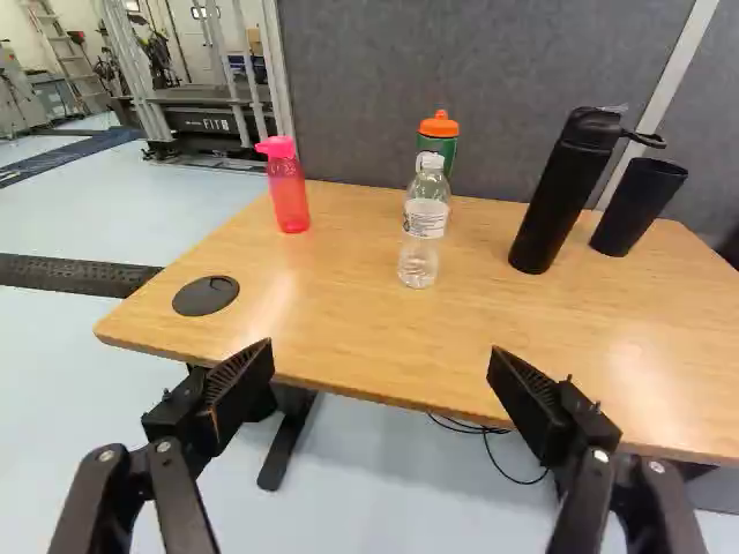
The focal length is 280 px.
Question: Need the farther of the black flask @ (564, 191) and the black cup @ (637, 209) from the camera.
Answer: the black cup

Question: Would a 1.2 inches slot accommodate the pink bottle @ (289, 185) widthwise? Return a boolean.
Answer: false

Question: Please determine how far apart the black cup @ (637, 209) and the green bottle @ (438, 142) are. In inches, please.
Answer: approx. 15 inches

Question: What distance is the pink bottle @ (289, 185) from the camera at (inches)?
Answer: approx. 20 inches

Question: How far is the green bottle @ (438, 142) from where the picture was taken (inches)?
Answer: approx. 19 inches

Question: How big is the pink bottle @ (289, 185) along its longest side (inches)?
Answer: approx. 7 inches

